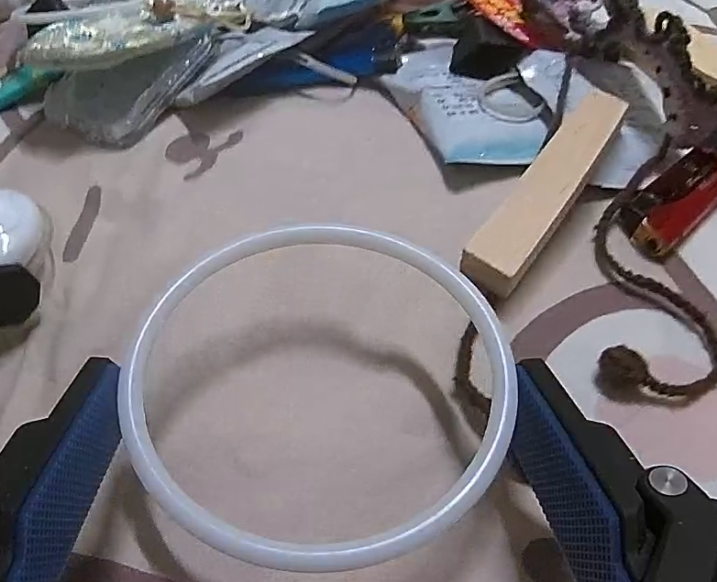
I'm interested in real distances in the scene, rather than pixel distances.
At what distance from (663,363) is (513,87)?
139 mm

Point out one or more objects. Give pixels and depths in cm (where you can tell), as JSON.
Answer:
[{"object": "red lighter", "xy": [689, 195], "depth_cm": 18.1}, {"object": "brown braided cord", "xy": [662, 291]}, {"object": "wooden block", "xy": [543, 191], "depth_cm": 16.9}, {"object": "thin white ring", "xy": [314, 236]}]

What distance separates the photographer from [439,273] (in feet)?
0.428

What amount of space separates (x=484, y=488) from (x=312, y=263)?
9.3 cm

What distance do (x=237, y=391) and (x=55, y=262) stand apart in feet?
0.275

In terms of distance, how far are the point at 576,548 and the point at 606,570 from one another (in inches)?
0.46

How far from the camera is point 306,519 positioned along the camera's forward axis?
11.9 cm

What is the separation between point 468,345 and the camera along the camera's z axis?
0.497 feet

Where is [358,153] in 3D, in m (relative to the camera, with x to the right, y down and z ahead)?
(0.000, -0.052, 0.209)

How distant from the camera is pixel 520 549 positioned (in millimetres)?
112

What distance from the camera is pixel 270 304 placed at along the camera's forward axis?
0.160 m

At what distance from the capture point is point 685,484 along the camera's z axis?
0.245ft

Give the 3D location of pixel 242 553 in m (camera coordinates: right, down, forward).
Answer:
(-0.019, 0.045, 0.089)

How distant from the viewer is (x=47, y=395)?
0.447 feet

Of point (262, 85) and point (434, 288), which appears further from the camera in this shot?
point (262, 85)

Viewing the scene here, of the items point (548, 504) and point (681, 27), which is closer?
point (548, 504)

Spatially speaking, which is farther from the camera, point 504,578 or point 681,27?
point 681,27

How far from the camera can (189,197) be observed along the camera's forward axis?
7.54 inches
